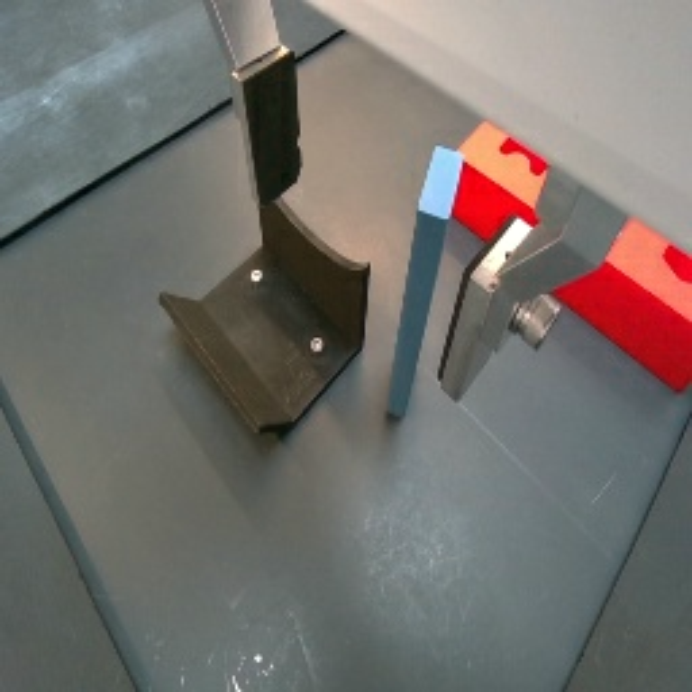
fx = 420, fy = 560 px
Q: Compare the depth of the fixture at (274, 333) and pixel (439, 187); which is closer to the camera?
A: Pixel (439, 187).
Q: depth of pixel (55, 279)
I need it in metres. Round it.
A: 0.37 m.
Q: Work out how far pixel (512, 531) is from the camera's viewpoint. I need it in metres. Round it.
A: 0.28 m.
